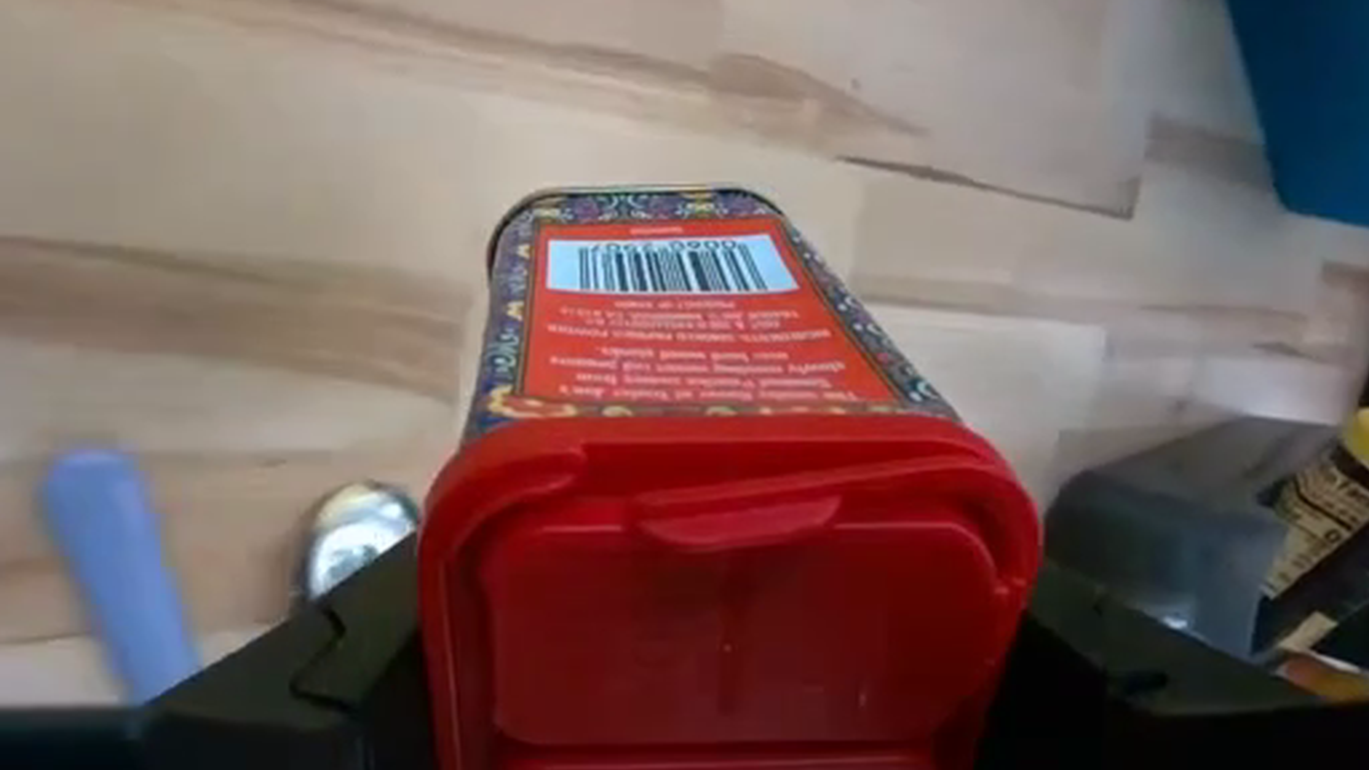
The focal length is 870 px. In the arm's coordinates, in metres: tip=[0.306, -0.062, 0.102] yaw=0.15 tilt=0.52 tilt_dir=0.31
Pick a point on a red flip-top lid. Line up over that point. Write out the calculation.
Red flip-top lid: pixel (728, 586)
Spot straight below the gripper: (394, 337)
Offset right in the picture: about -0.022 m (as if seen from straight overhead; perspective puts the point's pixel right of the landing spot)
Offset up in the picture: about 0.016 m (as if seen from straight overhead; perspective puts the point's pixel below the landing spot)
Picture right, in the arm's axes = (cos(yaw), sin(yaw)) = (cos(0.15), sin(0.15)) = (0.989, 0.149)
Picture up, in the arm's axes = (-sin(yaw), cos(yaw)) = (-0.149, 0.989)
Move = offset right * picture right + offset up * picture up = -0.022 * (0.989, 0.149) + 0.016 * (-0.149, 0.989) = (-0.024, 0.013) m
Goal = tip + move = (0.306, -0.062) + (-0.024, 0.013) = (0.282, -0.049) m
Length of the move = sqrt((-0.024)^2 + 0.013^2) = 0.027 m
Lined up before the move (within 0.02 m)? 0.027 >= 0.02, so no
